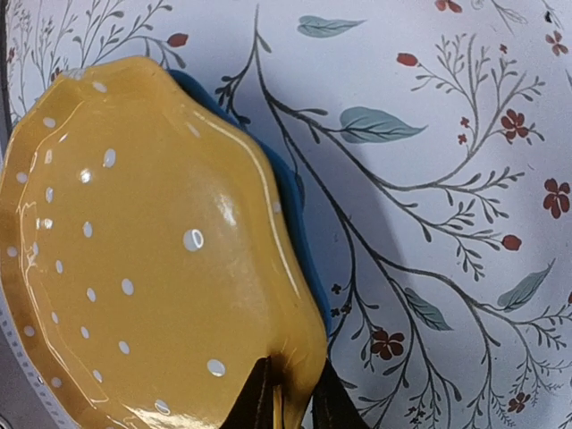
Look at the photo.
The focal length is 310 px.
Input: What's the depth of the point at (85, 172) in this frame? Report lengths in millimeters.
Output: 115 mm
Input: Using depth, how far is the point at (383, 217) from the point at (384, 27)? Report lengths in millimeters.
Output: 75 mm
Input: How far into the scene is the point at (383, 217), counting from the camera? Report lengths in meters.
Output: 0.110 m
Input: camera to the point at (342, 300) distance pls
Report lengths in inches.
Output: 4.6 in
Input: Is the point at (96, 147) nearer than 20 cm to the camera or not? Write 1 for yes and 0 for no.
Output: 1
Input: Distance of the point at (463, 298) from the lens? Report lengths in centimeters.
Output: 10.6 cm
